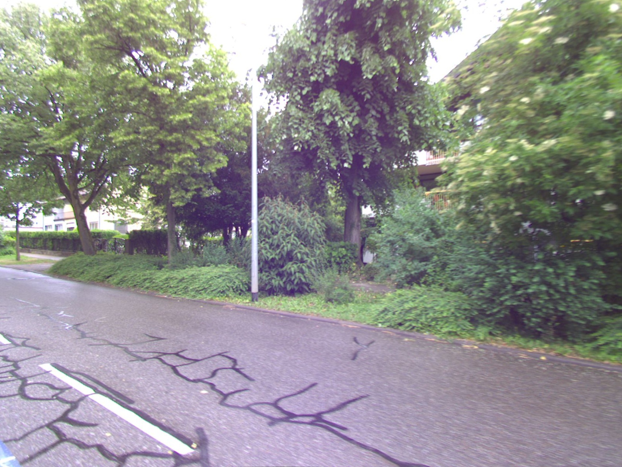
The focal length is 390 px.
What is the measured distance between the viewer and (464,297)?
701cm

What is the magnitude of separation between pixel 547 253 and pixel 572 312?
103 centimetres

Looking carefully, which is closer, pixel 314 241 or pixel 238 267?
pixel 314 241

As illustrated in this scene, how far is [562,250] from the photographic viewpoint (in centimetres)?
629

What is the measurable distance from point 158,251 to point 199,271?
1050 centimetres

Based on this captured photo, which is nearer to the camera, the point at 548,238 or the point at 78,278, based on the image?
the point at 548,238

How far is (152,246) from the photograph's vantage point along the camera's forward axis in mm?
20958

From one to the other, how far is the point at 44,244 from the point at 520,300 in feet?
116

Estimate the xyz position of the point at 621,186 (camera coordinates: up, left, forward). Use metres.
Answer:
(0.55, -3.75, 5.00)

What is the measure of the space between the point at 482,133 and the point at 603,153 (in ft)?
8.55

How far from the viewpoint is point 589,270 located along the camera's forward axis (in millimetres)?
5819

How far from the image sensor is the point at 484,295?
21.1 feet

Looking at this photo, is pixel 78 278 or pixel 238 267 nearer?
pixel 238 267

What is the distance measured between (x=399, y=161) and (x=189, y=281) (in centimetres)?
846

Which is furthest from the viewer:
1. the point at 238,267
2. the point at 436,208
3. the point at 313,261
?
the point at 238,267

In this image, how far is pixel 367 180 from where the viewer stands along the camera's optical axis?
1465 centimetres

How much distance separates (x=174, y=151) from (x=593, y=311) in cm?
1198

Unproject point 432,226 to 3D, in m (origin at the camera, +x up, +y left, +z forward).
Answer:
(0.16, -2.67, 8.82)

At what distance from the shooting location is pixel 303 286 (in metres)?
10.6

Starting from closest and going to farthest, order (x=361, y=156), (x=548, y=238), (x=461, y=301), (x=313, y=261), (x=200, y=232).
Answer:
(x=548, y=238), (x=461, y=301), (x=313, y=261), (x=361, y=156), (x=200, y=232)

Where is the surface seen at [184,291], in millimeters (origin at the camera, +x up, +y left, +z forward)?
(-1612, 3618, 10841)

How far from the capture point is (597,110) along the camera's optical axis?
4835 mm

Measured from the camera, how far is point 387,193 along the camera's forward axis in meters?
14.7
